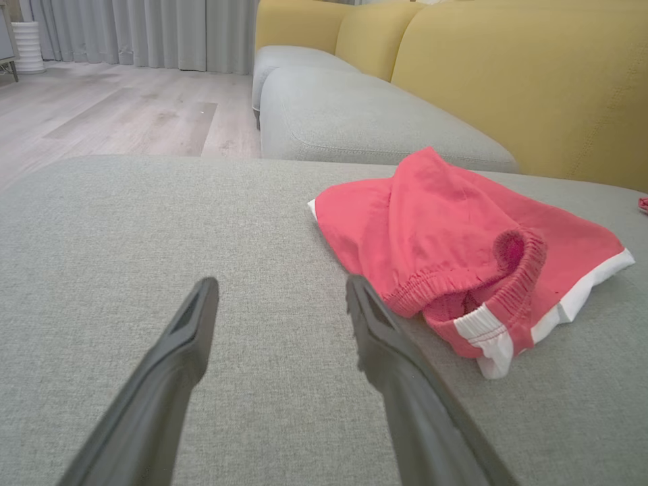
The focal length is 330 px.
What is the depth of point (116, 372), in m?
0.191
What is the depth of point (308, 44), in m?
2.587
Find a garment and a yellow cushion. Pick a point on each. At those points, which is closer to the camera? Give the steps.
Garment: at (476, 257), depth ≈ 21.2 cm
Yellow cushion: at (575, 76), depth ≈ 67.1 cm
Comparison: 21.2 < 67.1
Closer to the camera: garment
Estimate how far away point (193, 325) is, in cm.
8.4
